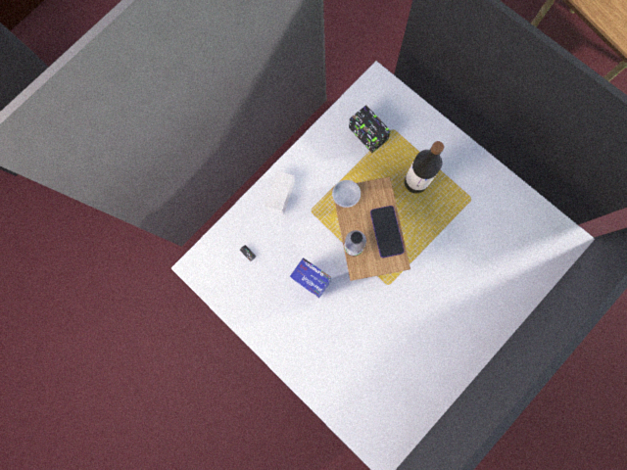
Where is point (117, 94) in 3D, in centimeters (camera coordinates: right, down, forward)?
(-46.4, -33.2, 104.2)

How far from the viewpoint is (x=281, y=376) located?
131.6cm

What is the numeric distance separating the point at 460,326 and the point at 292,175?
68.4 centimetres

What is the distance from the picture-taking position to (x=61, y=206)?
82.72 inches

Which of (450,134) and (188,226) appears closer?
(450,134)

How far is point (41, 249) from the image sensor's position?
6.784ft

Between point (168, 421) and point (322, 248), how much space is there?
113.8 centimetres

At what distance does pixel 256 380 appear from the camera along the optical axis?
1919 mm

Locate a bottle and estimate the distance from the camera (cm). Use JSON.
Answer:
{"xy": [355, 243], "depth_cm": 108.4}

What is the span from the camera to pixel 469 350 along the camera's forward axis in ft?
4.28

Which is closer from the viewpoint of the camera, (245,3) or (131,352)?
(245,3)

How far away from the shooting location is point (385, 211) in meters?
1.24

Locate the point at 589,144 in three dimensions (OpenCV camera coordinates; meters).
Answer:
(0.813, -0.267, 1.298)

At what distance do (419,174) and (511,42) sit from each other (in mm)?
441

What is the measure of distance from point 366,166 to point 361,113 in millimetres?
169

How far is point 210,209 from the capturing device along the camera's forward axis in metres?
1.98

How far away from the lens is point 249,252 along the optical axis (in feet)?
4.47

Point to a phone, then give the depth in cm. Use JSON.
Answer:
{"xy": [387, 231], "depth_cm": 122.9}

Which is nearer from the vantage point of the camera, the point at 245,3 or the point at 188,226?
the point at 245,3

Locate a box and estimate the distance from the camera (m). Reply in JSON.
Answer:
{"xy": [311, 277], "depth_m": 1.193}
